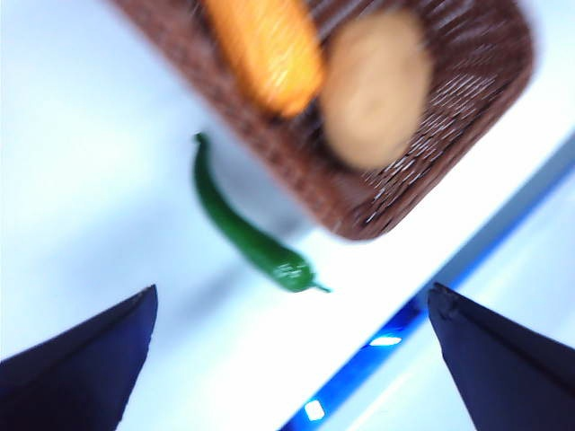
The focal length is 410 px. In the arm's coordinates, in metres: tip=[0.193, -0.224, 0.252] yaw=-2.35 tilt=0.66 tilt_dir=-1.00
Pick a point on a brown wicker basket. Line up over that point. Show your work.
Brown wicker basket: at (478, 38)
Spot straight below the gripper: (252, 327)
Error right in the picture ≈ 0.158 m
Error up in the picture ≈ 0.208 m
Picture right, in the arm's axes = (cos(yaw), sin(yaw)) = (cos(-2.35), sin(-2.35)) = (-0.703, -0.711)
Picture up, in the arm's axes = (-sin(yaw), cos(yaw)) = (0.711, -0.703)
Move = error right · picture right + error up · picture up = 0.158 · (-0.703, -0.711) + 0.208 · (0.711, -0.703) = (0.037, -0.259) m
New position = tip + move = (0.193, -0.224) + (0.037, -0.259) = (0.230, -0.483) m
Distance to move = √(0.037² + (-0.259)²) = 0.262 m
Lined up to begin with (within 0.02 m)? 0.262 ≥ 0.02, so no
